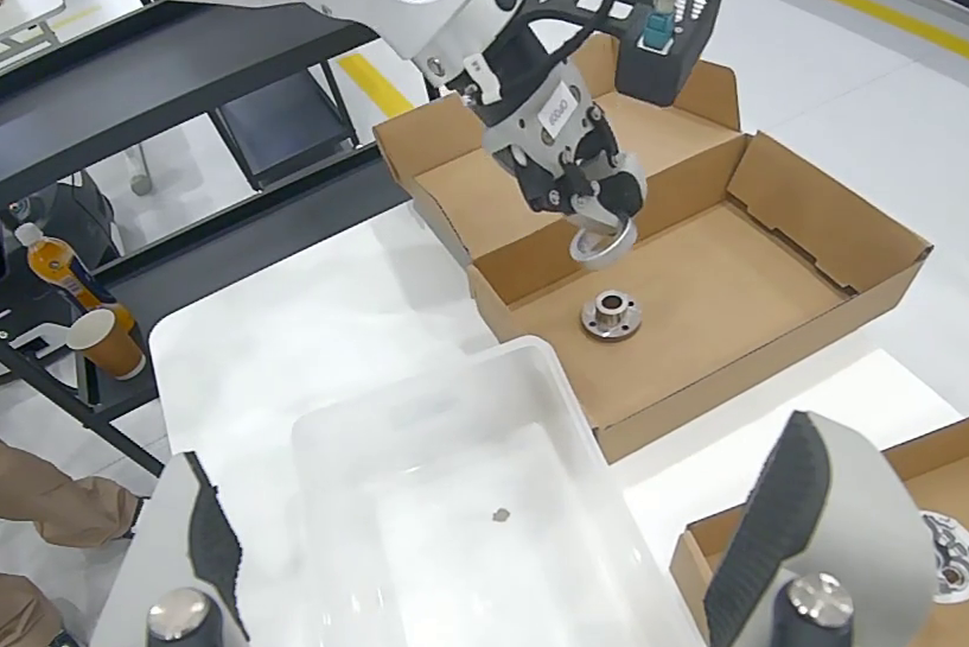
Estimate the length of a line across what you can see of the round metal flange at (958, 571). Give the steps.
True size ≈ 4.7 cm
Edges: (951, 517), (963, 601)
Size in the image = √((963 - 951)² + (601 - 517)²) = 85 px
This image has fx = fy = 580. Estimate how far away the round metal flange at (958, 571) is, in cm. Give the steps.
Depth = focal length · true size / size in the image = 580 · 4.7 / 85 = 32.1 cm
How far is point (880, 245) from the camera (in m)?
0.469
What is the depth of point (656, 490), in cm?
43.8
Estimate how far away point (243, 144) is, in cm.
172.1
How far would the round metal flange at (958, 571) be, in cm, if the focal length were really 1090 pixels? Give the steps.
Depth = focal length · true size / size in the image = 1090 · 4.7 / 85 = 60.3 cm
